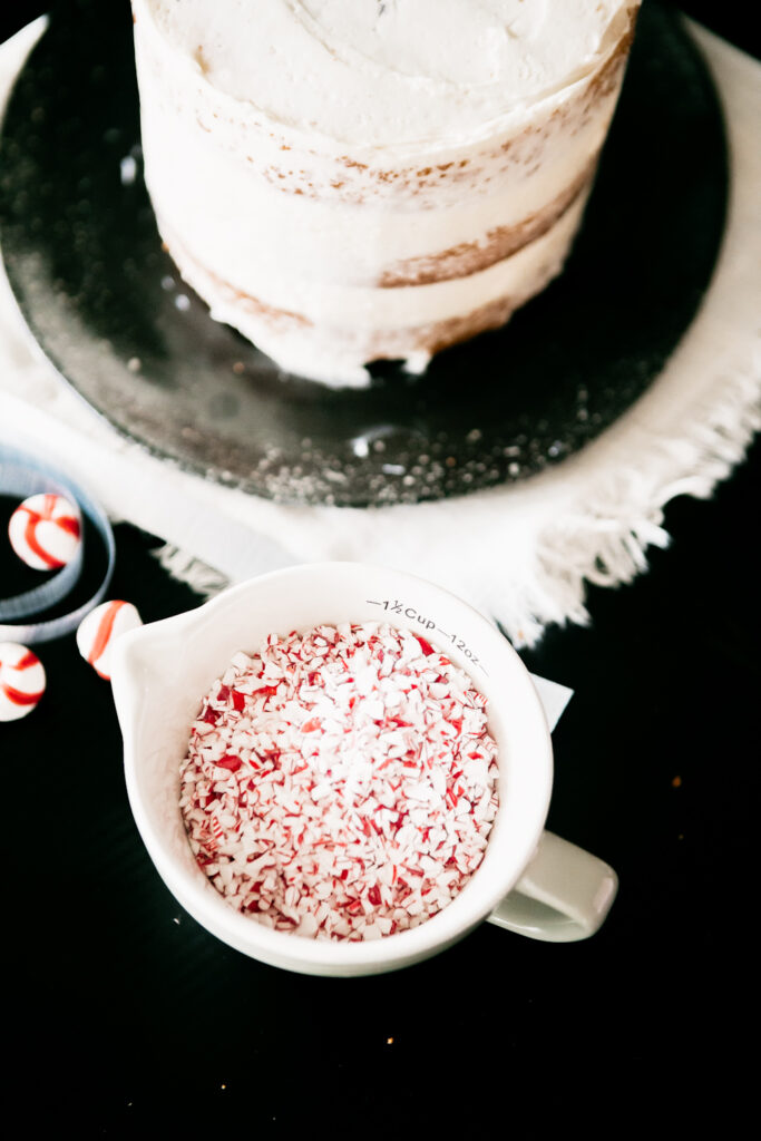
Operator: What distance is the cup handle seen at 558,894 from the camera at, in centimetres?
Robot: Somewhere near 41.7 cm.
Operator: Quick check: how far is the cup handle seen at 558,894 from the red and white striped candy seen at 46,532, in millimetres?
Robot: It comes to 199 mm.
